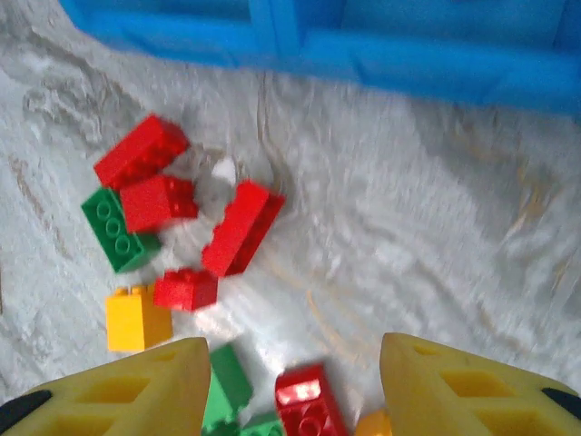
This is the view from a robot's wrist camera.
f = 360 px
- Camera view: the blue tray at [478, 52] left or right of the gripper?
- Should be right.
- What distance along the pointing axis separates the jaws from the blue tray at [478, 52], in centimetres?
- Approximately 11.0 cm.
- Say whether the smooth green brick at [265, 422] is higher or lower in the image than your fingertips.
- The smooth green brick at [265, 422] is lower in the image.
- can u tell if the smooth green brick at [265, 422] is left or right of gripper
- From what I can see, left.
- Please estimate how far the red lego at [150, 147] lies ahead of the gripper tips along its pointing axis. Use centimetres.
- 17.6 cm from the fingertips.
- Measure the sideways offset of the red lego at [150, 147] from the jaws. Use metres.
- Close to 0.099 m to the left.
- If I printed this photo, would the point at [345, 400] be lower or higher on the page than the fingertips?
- The point at [345, 400] is lower in the photo.
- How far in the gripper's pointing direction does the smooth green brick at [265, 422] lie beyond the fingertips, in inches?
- 3.2 in from the fingertips.
